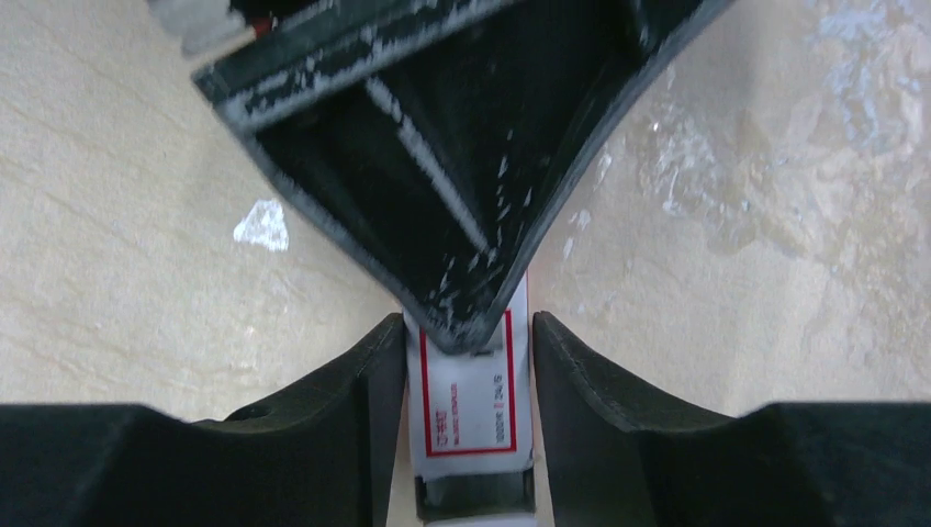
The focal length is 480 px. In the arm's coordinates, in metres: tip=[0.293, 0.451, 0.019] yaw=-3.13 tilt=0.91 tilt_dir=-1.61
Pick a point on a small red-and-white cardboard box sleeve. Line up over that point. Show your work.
Small red-and-white cardboard box sleeve: at (470, 387)
Going straight down, the gripper lands at: (469, 320)
Error right in the image: about 0.000 m
Error up in the image: about -0.018 m
Image right, in the arm's axes = (cos(yaw), sin(yaw)) = (cos(-3.13), sin(-3.13)) = (-1.000, -0.012)
Image up, in the arm's axes = (-sin(yaw), cos(yaw)) = (0.012, -1.000)
Move = error right * image right + error up * image up = 0.000 * (-1.000, -0.012) + (-0.018) * (0.012, -1.000) = (0.000, 0.018) m
Goal = tip + move = (0.293, 0.451) + (0.000, 0.018) = (0.293, 0.469) m
Distance to move = sqrt(0.000^2 + 0.018^2) = 0.018 m
Already lined up (within 0.02 m)? 0.018 < 0.02, so yes
